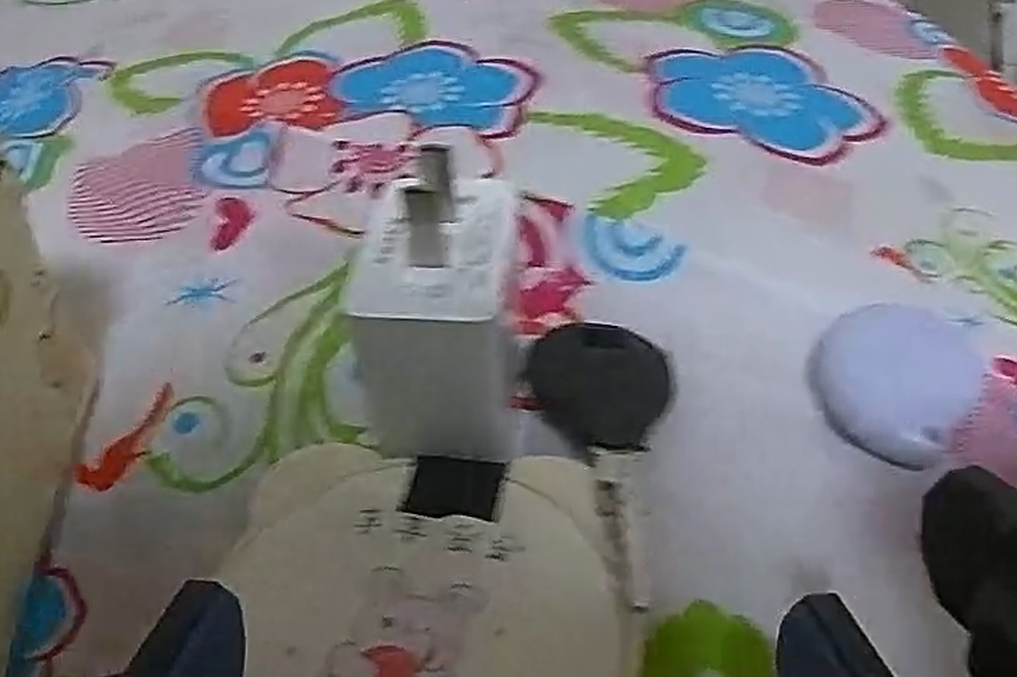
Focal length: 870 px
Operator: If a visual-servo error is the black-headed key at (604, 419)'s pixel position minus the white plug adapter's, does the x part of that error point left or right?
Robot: right
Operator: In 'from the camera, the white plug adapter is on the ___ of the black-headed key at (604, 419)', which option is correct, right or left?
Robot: left
